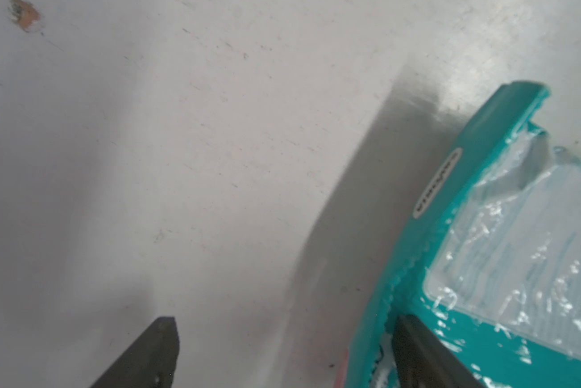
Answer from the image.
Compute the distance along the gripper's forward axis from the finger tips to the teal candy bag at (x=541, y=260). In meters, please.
~0.005 meters.
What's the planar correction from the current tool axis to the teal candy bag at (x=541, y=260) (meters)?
Right by 0.081 meters, up by 0.020 meters.
